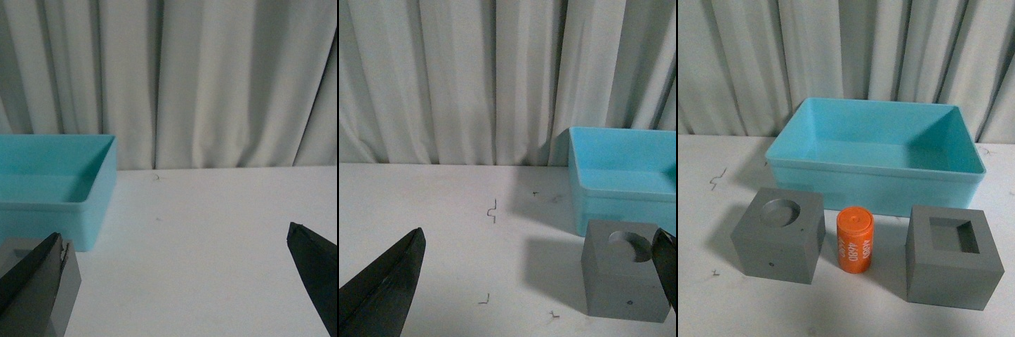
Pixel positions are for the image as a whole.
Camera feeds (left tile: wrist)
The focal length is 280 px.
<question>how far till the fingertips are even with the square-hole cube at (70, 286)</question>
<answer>6.3 in</answer>
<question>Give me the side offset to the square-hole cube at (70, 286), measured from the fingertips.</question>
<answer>3.9 in to the left</answer>
